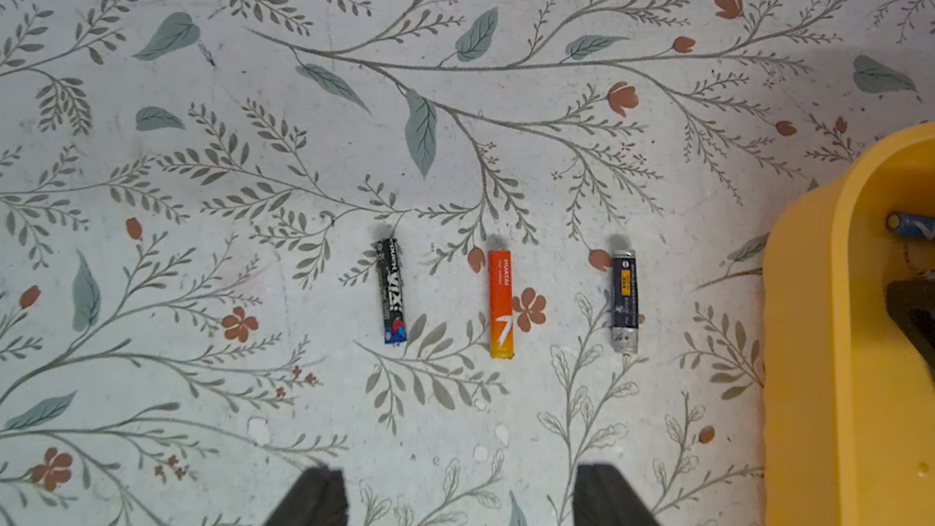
Please check if the fingers are aligned to the dark battery at pixel (391, 284) within 0.03 metres. Answer: no
What's the fingertip-to-target distance if the target is the orange battery at pixel (502, 290)? Answer: 0.135 metres
Would moving the gripper 0.1 metres in its pointing direction leave it still before the dark battery at pixel (391, 284)? Answer: yes
What's the spacing between the jaw tips and the blue battery at pixel (909, 224)? Answer: 0.244 metres
